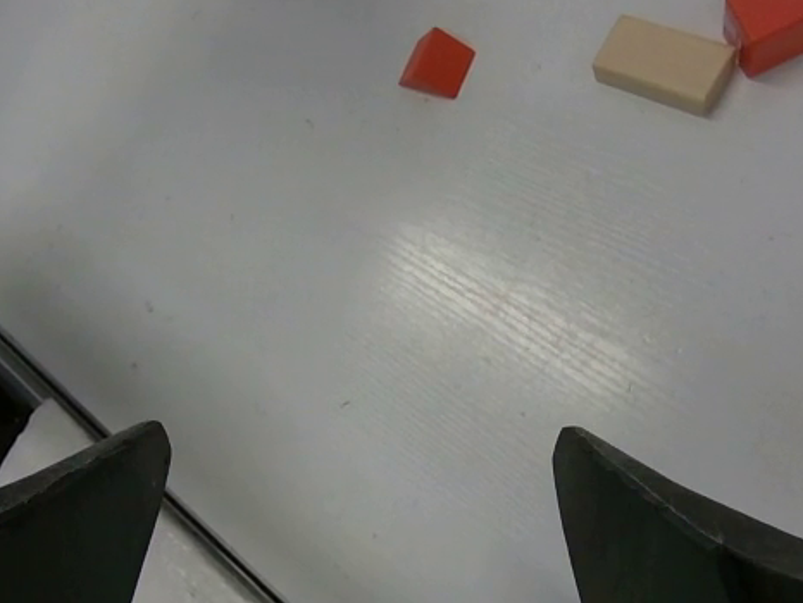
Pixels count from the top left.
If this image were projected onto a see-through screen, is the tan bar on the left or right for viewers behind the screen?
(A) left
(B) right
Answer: A
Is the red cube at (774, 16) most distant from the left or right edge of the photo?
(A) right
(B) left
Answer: B
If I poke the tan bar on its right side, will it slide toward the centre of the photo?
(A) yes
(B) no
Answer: A
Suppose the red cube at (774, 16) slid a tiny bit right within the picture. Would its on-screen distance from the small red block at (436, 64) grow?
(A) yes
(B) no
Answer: A
